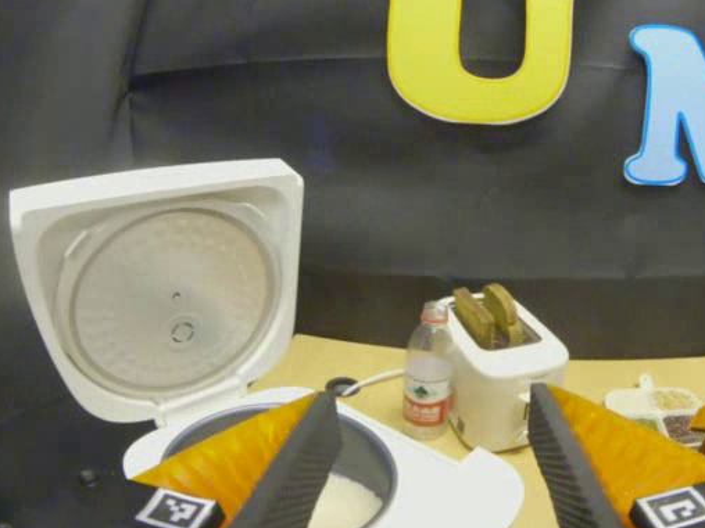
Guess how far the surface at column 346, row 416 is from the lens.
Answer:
~44.8cm
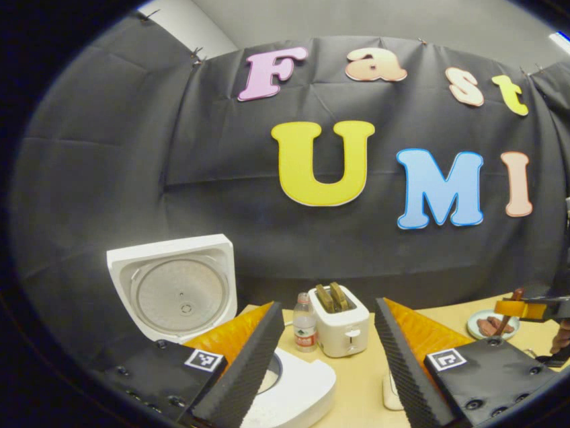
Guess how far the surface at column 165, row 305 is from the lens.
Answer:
~34.4cm
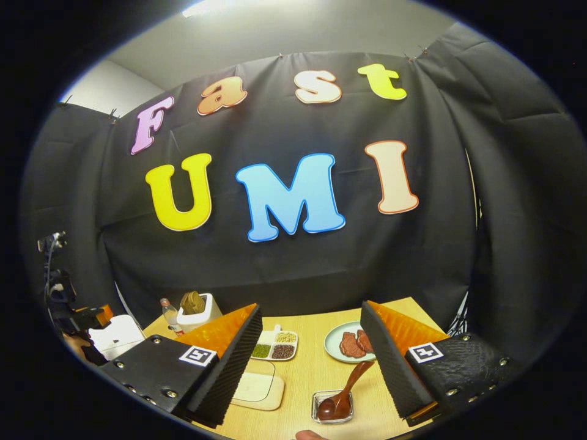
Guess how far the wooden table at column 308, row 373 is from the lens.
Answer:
~37.2cm
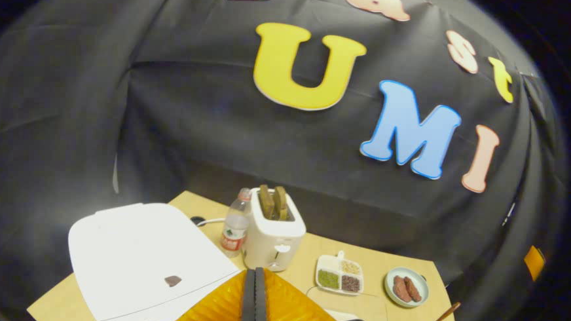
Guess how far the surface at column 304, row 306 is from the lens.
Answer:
~8.6cm
